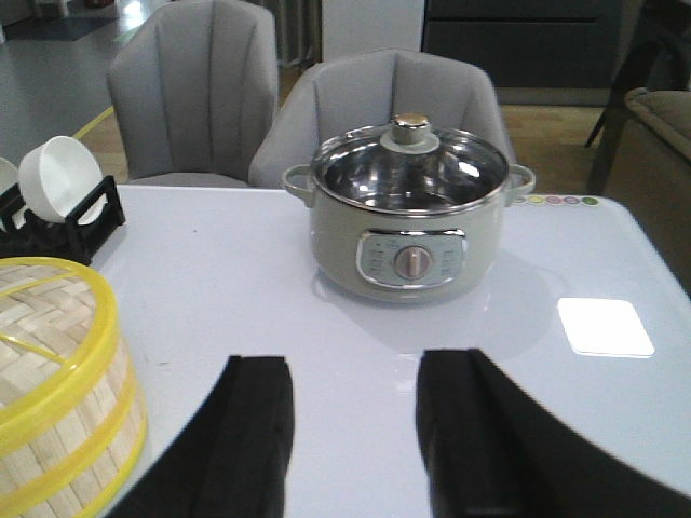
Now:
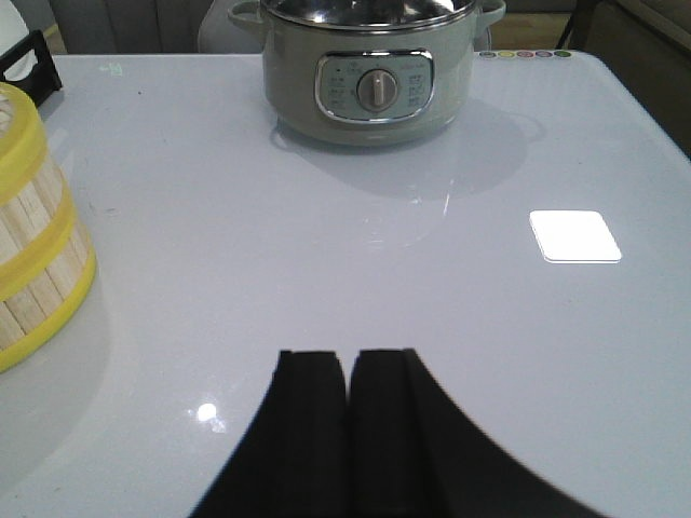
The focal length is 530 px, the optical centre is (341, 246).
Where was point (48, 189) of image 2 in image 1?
[117, 373]
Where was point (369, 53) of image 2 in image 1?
[407, 232]
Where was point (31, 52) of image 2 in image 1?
[103, 196]
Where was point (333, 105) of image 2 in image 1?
[371, 271]
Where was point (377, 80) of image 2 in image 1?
[413, 255]
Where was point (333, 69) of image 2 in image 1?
[373, 243]
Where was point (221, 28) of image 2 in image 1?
[272, 163]
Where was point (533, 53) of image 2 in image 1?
[561, 199]
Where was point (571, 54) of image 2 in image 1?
[598, 201]
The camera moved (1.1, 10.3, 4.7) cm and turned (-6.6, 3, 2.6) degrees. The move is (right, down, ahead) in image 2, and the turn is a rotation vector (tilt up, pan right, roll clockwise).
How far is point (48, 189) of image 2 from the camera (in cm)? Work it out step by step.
Match in image 1: (117, 373)
Lens distortion: small
Corrected for the turn = (117, 373) rotated by (6.6, -3, -2.6) degrees = (94, 323)
Parallax in y = 323 - 189 = 134 px
Pixels from centre = 323 - 246 = 77 px
Depth = (focal length * move down - pixels from centre * move ahead) / parallax = (530 * 10.3 - 77 * 4.7) / 134 = (5459 - 361.9) / 134 = 5097.1 / 134 = 38.0 cm
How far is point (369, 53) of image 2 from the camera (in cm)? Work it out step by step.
Match in image 1: (407, 232)
Lens distortion: small
Corrected for the turn = (407, 232) rotated by (6.6, -3, -2.6) degrees = (377, 168)
Parallax in y = 168 - 53 = 115 px
Pixels from centre = 168 - 246 = -78 px
Depth = (focal length * move down - pixels from centre * move ahead) / parallax = (530 * 10.3 - (-78) * 4.7) / 115 = (5459 - (-366.6)) / 115 = 5825.6 / 115 = 50.7 cm
